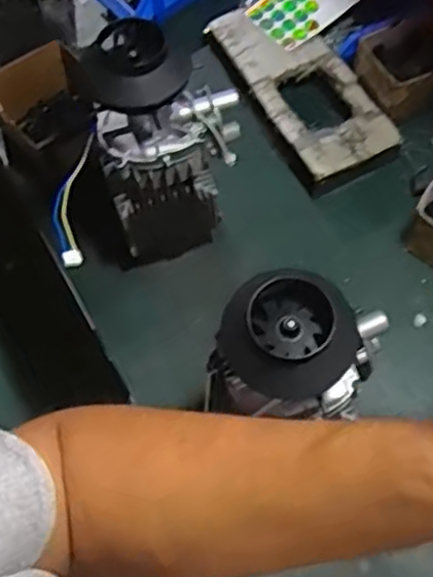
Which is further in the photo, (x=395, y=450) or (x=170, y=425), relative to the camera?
(x=170, y=425)

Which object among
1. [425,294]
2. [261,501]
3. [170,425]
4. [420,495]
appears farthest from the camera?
[425,294]

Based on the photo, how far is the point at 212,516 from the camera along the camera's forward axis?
0.338m

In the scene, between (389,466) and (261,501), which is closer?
(389,466)

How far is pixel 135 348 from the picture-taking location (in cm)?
92.8

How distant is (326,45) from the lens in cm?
101.6

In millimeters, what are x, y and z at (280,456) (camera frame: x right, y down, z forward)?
(30, 76, 321)

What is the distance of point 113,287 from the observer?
91.2cm

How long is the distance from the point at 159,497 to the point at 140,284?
58.9 centimetres

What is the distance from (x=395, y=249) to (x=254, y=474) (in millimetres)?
661

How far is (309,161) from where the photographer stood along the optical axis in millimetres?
905

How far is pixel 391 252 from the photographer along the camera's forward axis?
3.053ft

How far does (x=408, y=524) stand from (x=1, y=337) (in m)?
1.643

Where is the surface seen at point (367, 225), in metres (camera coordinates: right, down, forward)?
(0.218, -0.093, 0.959)

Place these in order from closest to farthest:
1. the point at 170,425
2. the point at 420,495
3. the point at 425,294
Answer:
the point at 420,495
the point at 170,425
the point at 425,294

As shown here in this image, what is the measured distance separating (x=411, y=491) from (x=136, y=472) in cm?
13.9

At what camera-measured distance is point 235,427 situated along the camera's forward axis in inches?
13.64

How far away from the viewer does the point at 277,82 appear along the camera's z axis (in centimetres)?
99.1

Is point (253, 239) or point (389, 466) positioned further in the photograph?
point (253, 239)

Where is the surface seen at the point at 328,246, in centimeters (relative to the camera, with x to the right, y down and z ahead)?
(16.0, -6.1, 95.3)

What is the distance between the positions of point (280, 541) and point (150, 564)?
0.073 metres

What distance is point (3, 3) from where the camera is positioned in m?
0.936

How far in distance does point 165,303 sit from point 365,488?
2.152ft
